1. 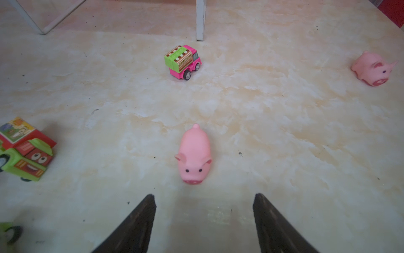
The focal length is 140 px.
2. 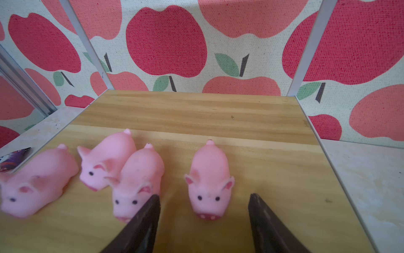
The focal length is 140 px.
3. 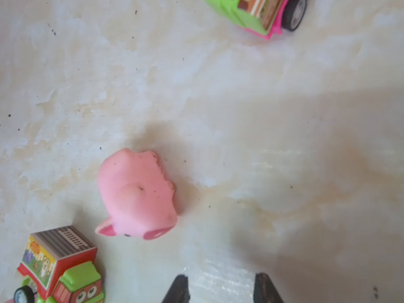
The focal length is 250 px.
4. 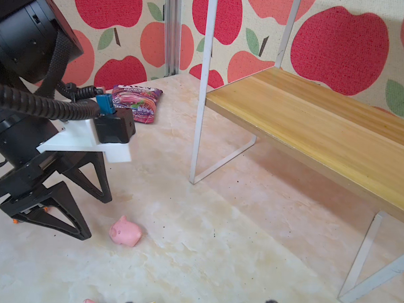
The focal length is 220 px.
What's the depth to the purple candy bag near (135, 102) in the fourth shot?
That's 54.7 centimetres.

